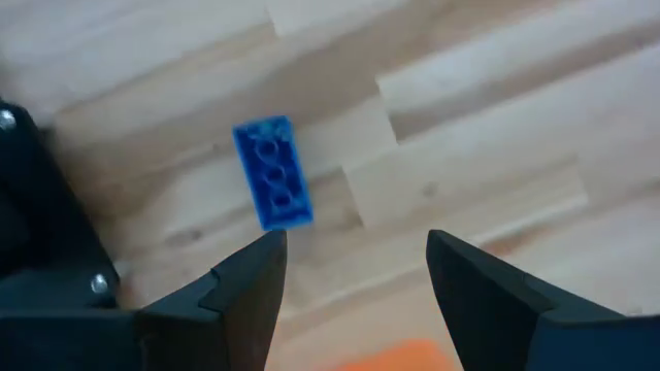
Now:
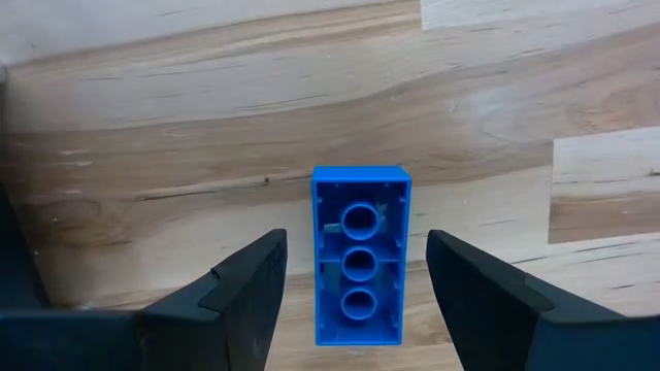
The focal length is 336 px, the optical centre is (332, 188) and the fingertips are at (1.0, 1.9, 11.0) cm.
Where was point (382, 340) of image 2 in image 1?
[300, 221]
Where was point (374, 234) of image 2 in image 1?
[277, 156]
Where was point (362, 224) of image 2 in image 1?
[269, 152]
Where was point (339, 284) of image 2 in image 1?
[267, 193]
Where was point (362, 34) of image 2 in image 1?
[246, 49]
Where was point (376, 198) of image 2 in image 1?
[272, 135]
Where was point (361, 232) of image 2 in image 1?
[270, 157]
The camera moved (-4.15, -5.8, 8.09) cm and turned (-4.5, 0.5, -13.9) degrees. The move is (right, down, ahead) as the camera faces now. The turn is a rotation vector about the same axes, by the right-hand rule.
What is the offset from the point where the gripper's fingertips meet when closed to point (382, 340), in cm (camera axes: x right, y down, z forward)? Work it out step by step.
In image 1: (300, 221)
Lens distortion: small
Without the rotation = (300, 221) rotated by (4.5, -0.5, 13.9) degrees = (293, 186)
Shift in y = 186 − 340 = -154 px
Pixels from centre = 186 − 188 = -2 px
Depth = (focal length × move down − pixels from centre × move ahead) ÷ shift = (336 × (-5.8) − (-2) × 8.09) ÷ (-154) = (-1948.8 − (-16.18)) ÷ (-154) = -1932.62 ÷ (-154) = 12.5 cm
Right of the camera = (x − centre x) × depth ÷ focal length = (382 − 332) × 12.5 ÷ 336 = 1.9 cm
Down from the camera = (y − centre y) × depth ÷ focal length = (340 − 188) × 12.5 ÷ 336 = 5.7 cm
From the fingertips = (right, down, depth) − fingertips = (1.9, 5.7, 12.5) − (1.0, 1.9, 11.0) = (0.9, 3.8, 1.5) cm
If I closed now, would that point be between the fingertips? no
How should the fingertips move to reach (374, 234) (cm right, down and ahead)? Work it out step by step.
In image 1: (277, 156)
Lens distortion: small
Without the rotation = (277, 156) rotated by (4.5, -0.5, 13.9) degrees = (286, 116)
Shift in y = 116 − 234 = -118 px
Pixels from centre = 116 − 188 = -72 px
Depth = (focal length × move down − pixels from centre × move ahead) ÷ shift = (336 × (-5.8) − (-72) × 8.09) ÷ (-118) = (-1948.8 − (-582.48)) ÷ (-118) = -1366.32 ÷ (-118) = 11.6 cm
Right of the camera = (x − centre x) × depth ÷ focal length = (374 − 332) × 11.6 ÷ 336 = 1.4 cm
Down from the camera = (y − centre y) × depth ÷ focal length = (234 − 188) × 11.6 ÷ 336 = 1.6 cm
From the fingertips = (right, down, depth) − fingertips = (1.4, 1.6, 11.6) − (1.0, 1.9, 11.0) = (0.4, -0.3, 0.6) cm
If I closed now, would that point be between the fingertips? maybe
